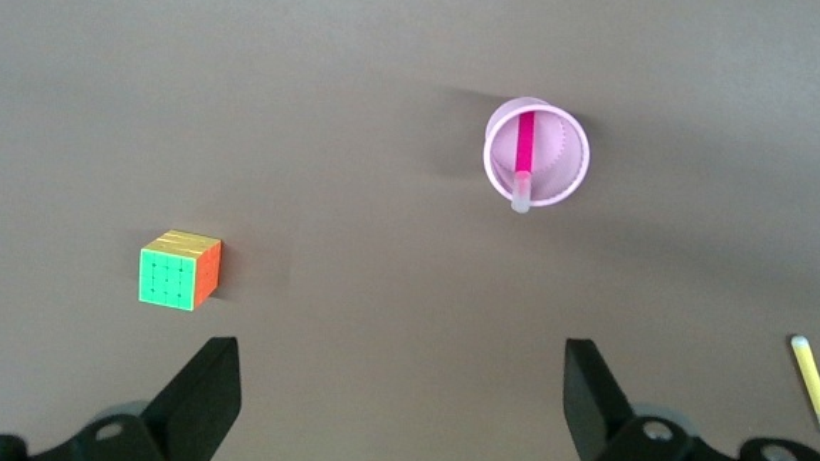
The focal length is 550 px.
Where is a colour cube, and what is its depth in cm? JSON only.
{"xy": [178, 269], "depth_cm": 56.7}
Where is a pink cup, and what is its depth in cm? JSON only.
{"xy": [561, 174], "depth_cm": 52.2}
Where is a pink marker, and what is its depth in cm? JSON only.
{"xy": [526, 188], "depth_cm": 48.4}
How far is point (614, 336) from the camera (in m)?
0.613
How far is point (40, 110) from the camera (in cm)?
59.8
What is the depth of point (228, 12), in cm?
56.4
